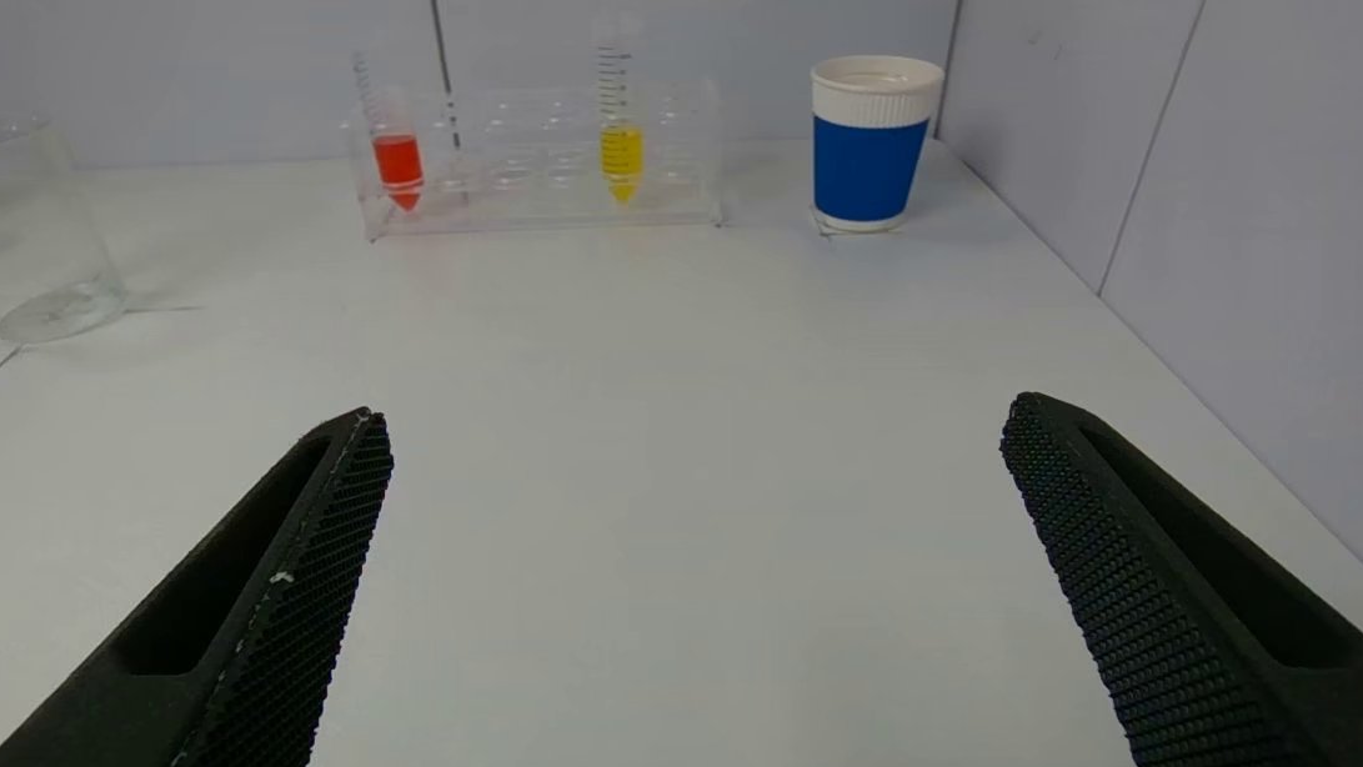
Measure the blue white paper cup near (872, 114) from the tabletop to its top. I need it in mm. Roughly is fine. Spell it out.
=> Ninety millimetres.
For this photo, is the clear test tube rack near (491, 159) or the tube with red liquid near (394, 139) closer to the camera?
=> The tube with red liquid.
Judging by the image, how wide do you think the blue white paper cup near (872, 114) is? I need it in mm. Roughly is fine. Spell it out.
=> Sixty-four millimetres.
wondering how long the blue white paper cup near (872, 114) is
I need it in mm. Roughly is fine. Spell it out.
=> One hundred nine millimetres.
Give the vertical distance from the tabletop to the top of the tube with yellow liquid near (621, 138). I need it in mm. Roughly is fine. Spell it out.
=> One hundred eight millimetres.
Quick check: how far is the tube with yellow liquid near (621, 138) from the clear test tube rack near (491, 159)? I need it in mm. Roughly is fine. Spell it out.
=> One hundred forty-eight millimetres.
